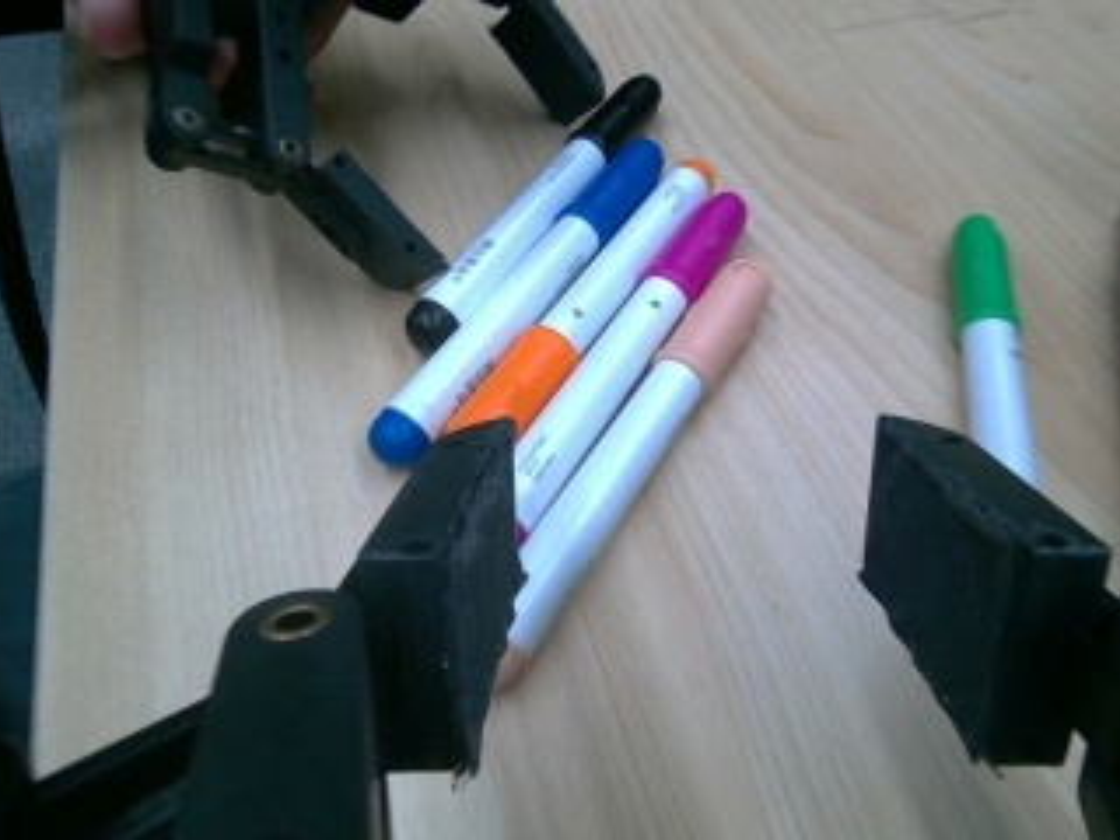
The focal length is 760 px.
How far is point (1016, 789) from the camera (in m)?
0.155
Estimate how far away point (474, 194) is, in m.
0.248
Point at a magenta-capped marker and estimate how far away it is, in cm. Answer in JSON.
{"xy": [694, 253], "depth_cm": 21.4}
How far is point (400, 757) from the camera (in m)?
0.075
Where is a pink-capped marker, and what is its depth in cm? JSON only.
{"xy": [561, 435], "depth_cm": 17.9}
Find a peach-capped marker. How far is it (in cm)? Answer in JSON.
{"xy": [561, 551], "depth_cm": 16.4}
